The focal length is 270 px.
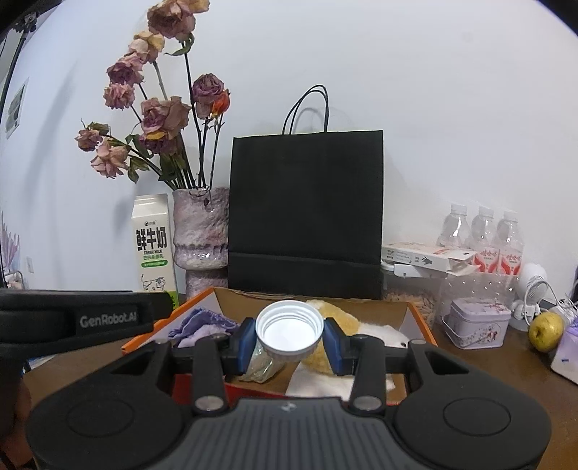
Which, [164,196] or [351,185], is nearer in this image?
[351,185]

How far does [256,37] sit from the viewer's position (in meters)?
0.45

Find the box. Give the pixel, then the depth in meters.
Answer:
[419,318], 0.323 meters

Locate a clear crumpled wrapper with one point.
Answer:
[260, 363]

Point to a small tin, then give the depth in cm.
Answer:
(476,323), 34.2 cm

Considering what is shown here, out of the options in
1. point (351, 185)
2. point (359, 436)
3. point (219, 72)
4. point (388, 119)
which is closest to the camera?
point (359, 436)

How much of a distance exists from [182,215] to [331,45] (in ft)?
1.53

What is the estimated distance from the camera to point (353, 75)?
432 millimetres

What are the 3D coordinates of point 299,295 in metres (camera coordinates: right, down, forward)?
(0.015, 0.056, 0.435)

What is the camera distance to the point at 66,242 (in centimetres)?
77.2

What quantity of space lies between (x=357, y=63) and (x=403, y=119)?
0.15 m

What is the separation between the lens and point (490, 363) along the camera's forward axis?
303 millimetres

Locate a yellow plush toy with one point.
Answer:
(339,318)

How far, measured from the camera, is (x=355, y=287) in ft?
1.33

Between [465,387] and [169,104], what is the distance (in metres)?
0.46

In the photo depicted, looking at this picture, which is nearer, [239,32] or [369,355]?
[369,355]

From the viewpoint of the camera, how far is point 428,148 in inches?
16.98

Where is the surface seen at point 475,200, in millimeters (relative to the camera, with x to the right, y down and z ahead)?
(364, -118, 425)

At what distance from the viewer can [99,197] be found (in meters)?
0.67

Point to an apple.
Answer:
(545,325)

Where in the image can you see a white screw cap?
(289, 331)

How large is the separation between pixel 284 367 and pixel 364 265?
189mm

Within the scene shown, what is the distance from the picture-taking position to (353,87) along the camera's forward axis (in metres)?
0.44
